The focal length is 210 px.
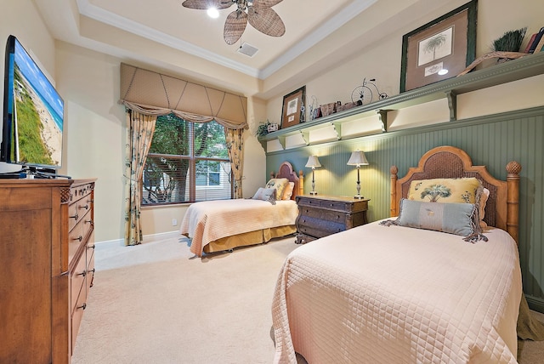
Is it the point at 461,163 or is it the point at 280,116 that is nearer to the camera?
the point at 461,163

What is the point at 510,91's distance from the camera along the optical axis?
6.50 feet

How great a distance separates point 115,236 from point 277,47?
13.8 ft

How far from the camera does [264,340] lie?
4.97 ft

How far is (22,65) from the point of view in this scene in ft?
4.14

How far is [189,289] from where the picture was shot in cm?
219

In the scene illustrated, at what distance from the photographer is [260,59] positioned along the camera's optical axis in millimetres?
4160

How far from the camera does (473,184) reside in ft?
6.32

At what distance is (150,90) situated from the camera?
376cm

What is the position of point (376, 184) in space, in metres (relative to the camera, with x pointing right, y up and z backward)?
(1.48, -0.04, -3.04)

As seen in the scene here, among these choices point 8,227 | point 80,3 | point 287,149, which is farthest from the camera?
point 287,149

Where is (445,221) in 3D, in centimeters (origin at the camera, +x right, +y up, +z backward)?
(143, -32, -176)

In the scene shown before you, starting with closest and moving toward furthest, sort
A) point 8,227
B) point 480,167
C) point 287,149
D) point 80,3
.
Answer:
point 8,227 → point 480,167 → point 80,3 → point 287,149

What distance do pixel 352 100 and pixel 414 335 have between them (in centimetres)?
323

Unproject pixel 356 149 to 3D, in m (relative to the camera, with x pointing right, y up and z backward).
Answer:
(1.29, 0.50, -3.29)

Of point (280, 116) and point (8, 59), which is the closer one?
point (8, 59)

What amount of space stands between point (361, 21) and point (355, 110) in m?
1.15

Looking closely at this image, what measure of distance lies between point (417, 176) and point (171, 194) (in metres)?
3.98

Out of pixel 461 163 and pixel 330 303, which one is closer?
pixel 330 303

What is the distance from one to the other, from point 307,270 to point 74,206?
145cm

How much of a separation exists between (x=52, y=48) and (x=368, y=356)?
15.6ft

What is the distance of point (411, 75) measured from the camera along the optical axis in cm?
264

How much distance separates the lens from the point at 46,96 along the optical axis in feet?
5.32
